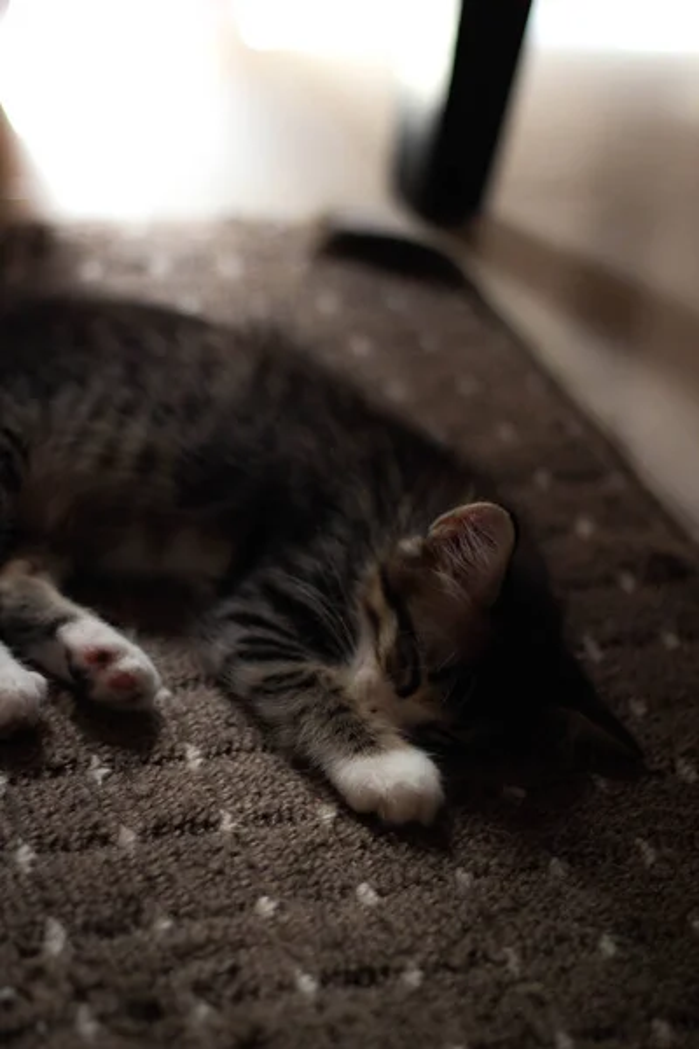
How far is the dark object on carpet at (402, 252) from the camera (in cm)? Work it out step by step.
Edges: (316, 246), (470, 285)
Actual size ~ 5.5 cm
Size in the image = sqrt((470 - 316)**2 + (285 - 246)**2) = 159 px
Focal length ~ 2220 px
Distance = focal length * actual size / size in the image = 2220 * 5.5 / 159 = 76.8 cm
